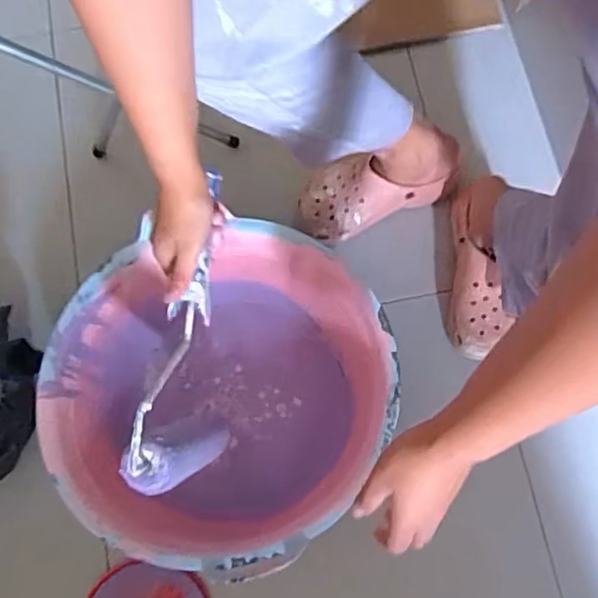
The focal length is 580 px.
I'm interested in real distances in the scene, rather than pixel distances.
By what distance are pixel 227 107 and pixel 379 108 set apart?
18.8 cm

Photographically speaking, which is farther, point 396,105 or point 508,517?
point 508,517

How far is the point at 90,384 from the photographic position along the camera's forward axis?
752 millimetres

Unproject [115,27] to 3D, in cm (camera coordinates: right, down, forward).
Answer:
(-12.5, -18.5, 42.0)

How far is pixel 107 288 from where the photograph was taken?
74.1cm

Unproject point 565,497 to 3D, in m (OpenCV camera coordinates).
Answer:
(0.381, 0.283, 0.789)

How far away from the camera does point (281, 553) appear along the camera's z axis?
0.611 metres

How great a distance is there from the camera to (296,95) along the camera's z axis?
0.649 metres

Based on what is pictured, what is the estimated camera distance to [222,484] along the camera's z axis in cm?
100.2

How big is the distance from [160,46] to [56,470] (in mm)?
461

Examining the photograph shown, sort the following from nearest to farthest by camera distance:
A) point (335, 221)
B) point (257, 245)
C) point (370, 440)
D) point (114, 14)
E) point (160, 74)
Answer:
point (114, 14)
point (160, 74)
point (370, 440)
point (257, 245)
point (335, 221)

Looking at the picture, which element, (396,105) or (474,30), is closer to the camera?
(396,105)

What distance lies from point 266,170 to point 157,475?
0.587m

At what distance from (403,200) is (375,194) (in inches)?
2.06

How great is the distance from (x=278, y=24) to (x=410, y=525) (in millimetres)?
448

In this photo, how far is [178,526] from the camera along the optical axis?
2.167 ft

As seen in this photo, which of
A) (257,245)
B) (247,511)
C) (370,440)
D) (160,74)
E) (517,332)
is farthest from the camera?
(247,511)

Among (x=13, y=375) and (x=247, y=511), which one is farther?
(x=247, y=511)

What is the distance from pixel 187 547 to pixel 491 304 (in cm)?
50.7

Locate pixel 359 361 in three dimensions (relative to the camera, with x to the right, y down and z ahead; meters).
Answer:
(0.081, 0.084, 0.760)

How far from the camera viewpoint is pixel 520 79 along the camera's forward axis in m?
1.012

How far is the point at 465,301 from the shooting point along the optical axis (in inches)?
32.05

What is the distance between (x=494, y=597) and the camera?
88.3cm
